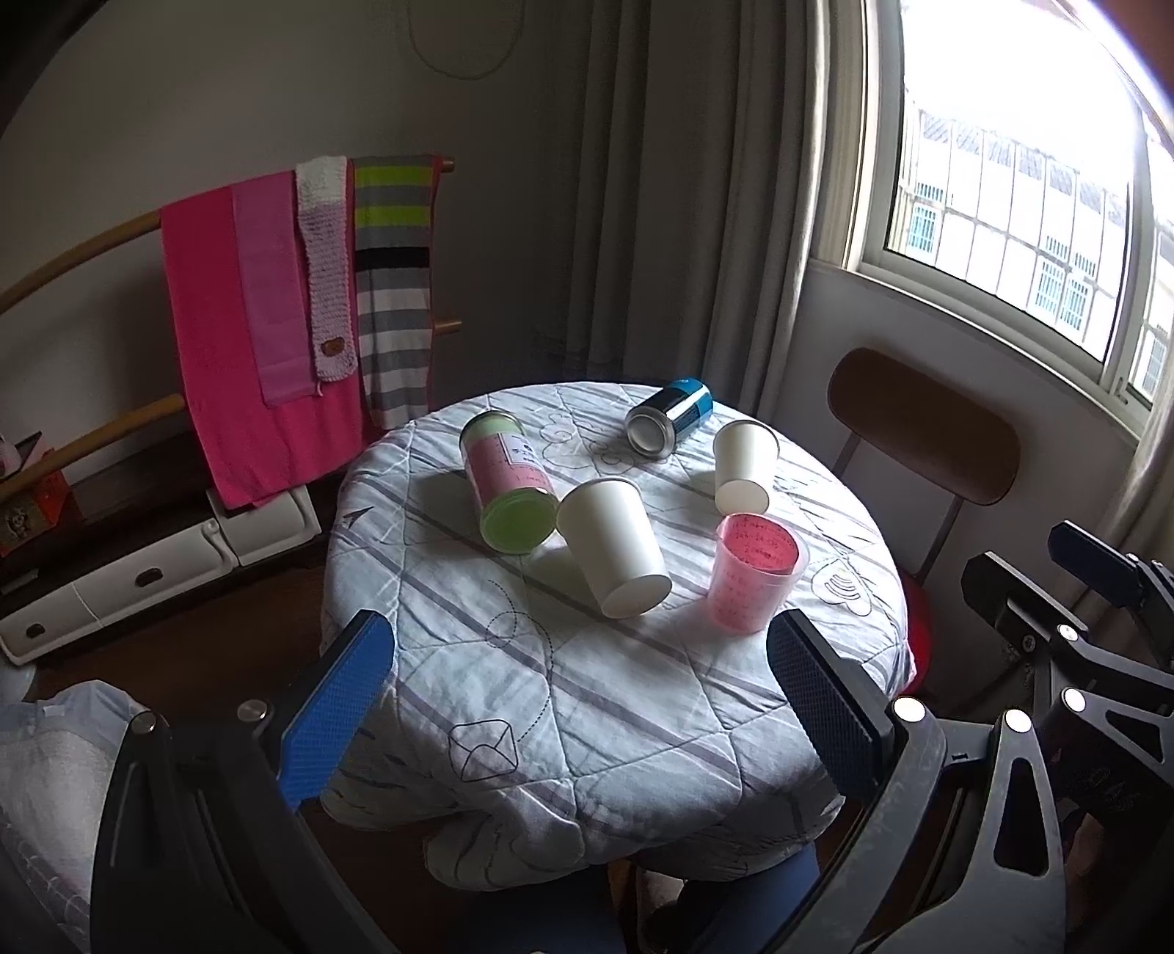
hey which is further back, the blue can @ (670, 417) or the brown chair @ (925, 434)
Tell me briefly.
It would be the brown chair.
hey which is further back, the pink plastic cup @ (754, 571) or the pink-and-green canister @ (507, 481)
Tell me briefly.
It would be the pink-and-green canister.
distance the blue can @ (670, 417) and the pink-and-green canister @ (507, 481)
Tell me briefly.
roughly 20.9cm
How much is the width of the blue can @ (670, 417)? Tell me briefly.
Maybe 5.9cm.
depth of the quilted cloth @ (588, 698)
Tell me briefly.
Roughly 26.1cm from the viewpoint.
